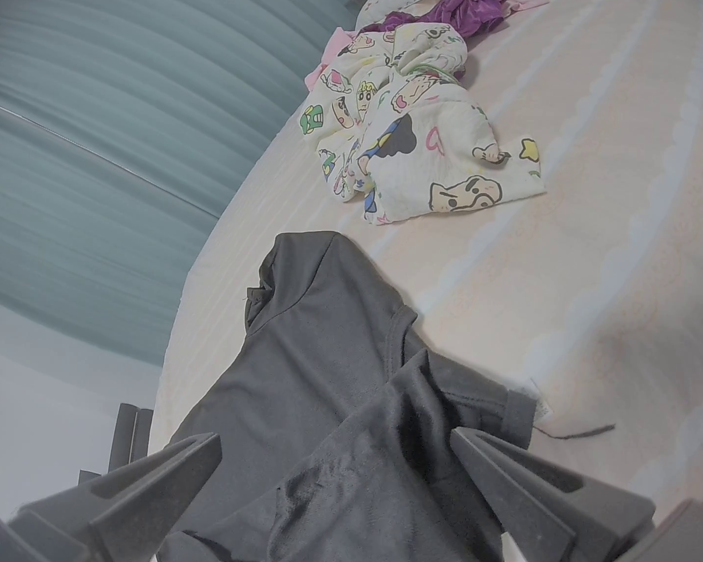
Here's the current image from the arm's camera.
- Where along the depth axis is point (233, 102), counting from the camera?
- 4.0 feet
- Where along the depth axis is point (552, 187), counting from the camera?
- 0.4 feet
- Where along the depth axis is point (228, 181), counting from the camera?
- 4.8 feet
